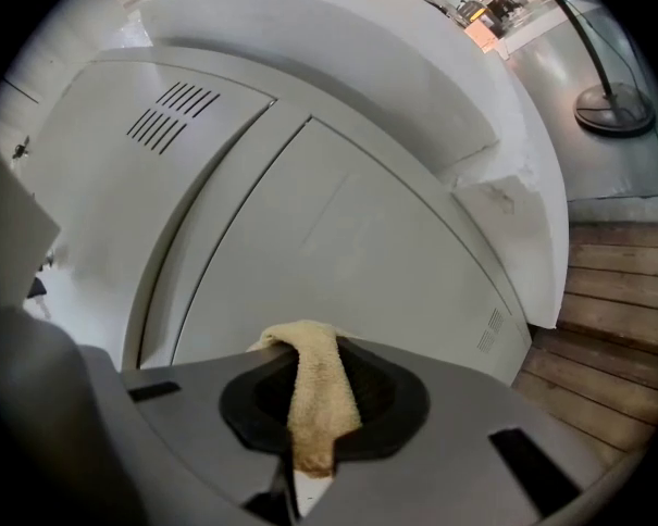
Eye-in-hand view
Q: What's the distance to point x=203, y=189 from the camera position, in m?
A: About 0.084 metres.
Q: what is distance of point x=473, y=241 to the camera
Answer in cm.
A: About 14.3 centimetres.
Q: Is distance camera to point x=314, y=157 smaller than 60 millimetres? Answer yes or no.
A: No.
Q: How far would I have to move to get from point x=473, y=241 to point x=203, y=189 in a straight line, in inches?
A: About 9.6 inches.
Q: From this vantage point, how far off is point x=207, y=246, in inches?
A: About 3.4 inches.
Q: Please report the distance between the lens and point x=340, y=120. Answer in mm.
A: About 99 millimetres.
